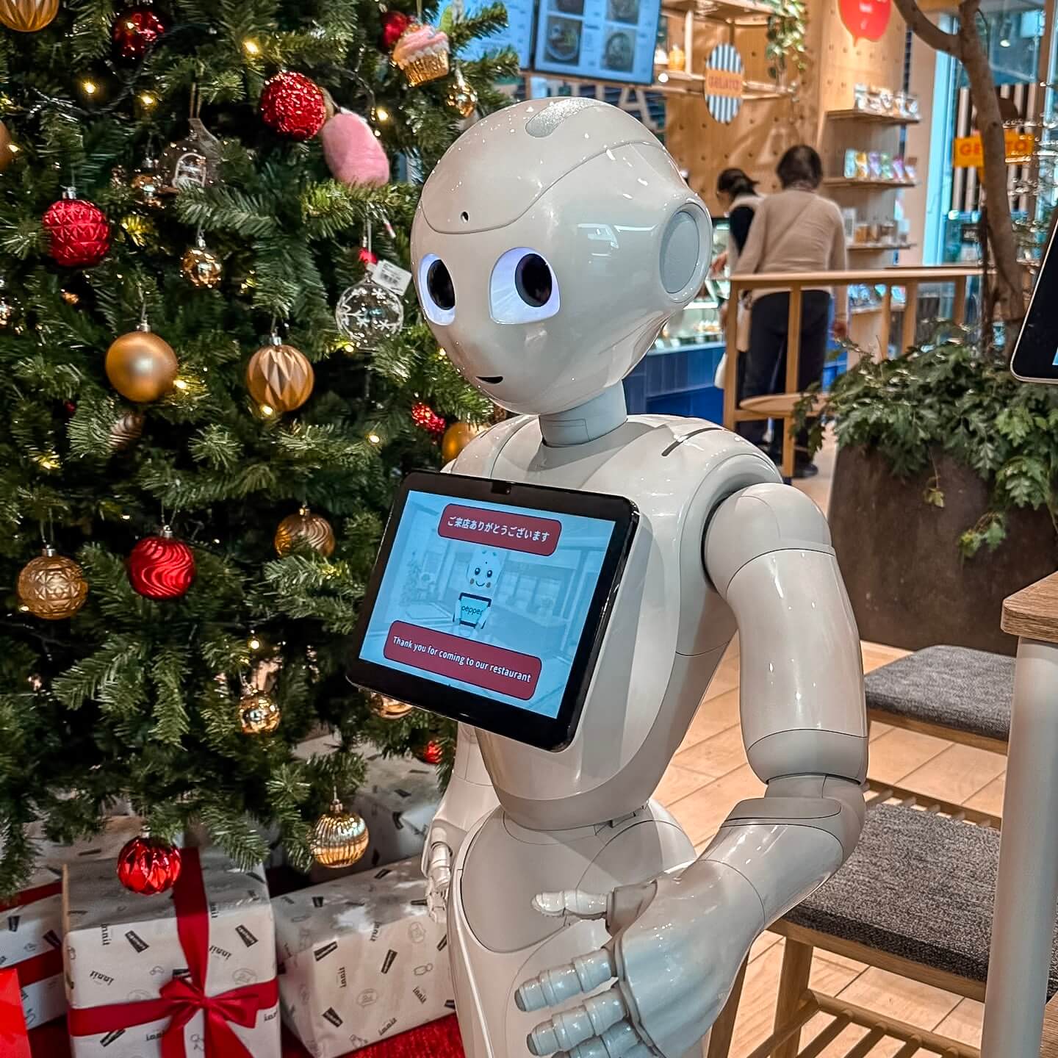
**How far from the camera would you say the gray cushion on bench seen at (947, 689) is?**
11.1 feet.

